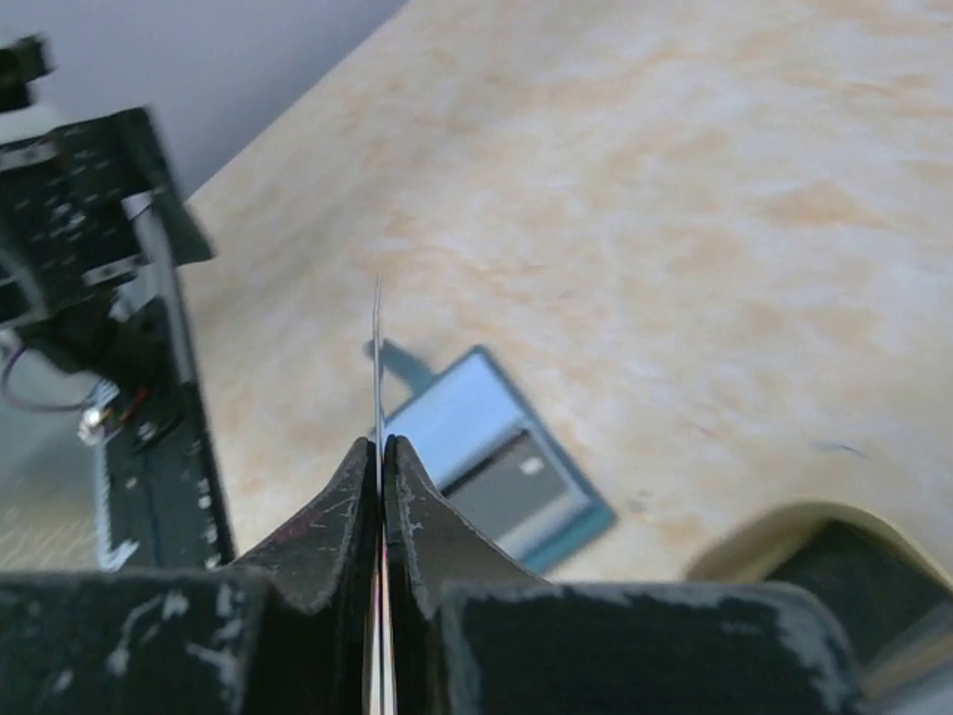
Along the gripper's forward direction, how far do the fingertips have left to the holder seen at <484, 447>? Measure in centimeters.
14.2 centimeters
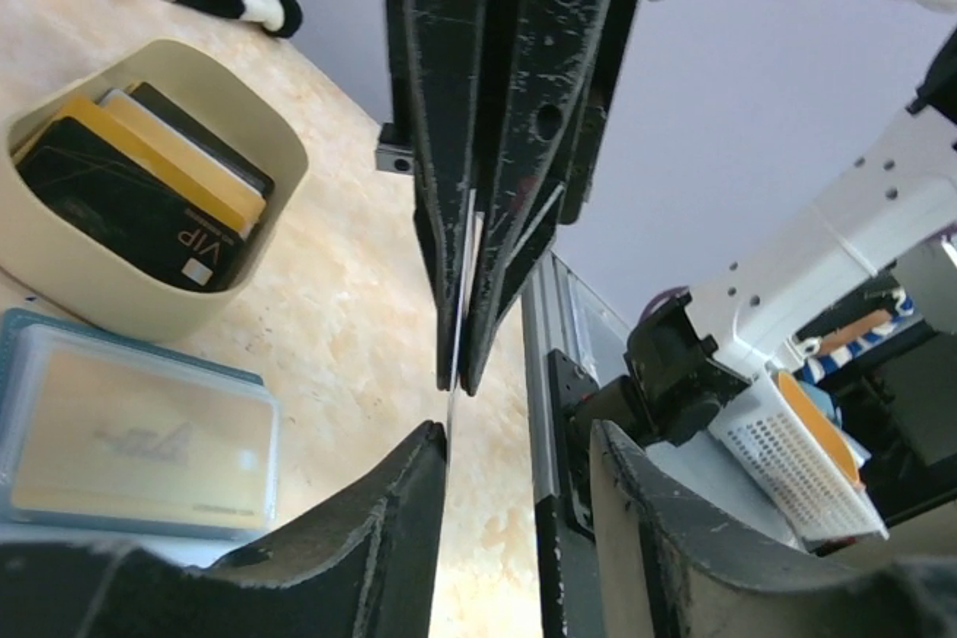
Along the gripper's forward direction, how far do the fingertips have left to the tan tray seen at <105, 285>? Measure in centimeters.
9.0 centimeters
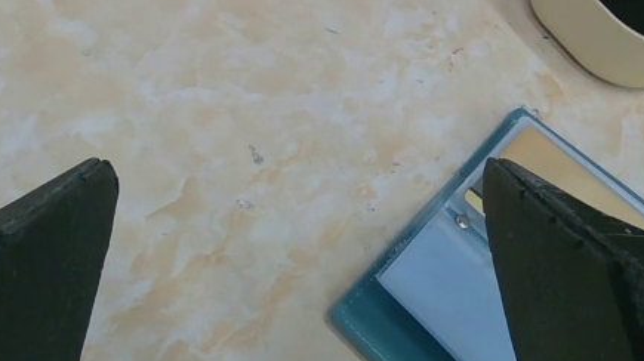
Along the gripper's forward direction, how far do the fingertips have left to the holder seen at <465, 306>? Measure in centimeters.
1.6 centimeters
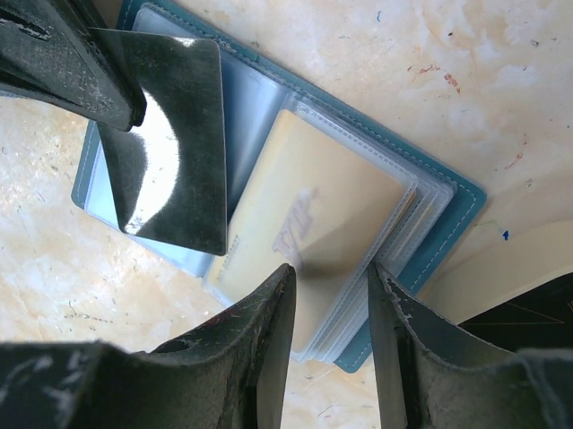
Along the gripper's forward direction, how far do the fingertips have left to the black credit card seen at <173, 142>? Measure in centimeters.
3.7 centimeters
